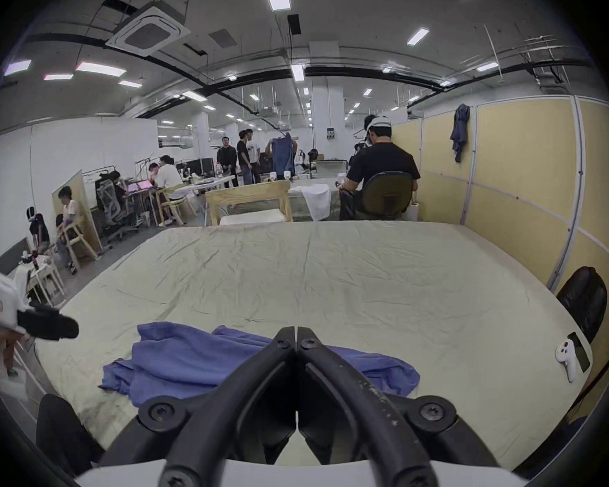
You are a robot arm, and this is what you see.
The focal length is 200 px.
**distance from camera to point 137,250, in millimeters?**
~828 millimeters.

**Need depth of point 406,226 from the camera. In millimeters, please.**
~965 millimeters.

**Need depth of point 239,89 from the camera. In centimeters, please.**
~586.9 centimeters.

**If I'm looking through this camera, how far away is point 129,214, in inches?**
~104.1 inches.

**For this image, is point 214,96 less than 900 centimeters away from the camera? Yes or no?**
Yes.

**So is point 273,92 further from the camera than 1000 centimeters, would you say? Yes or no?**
No.

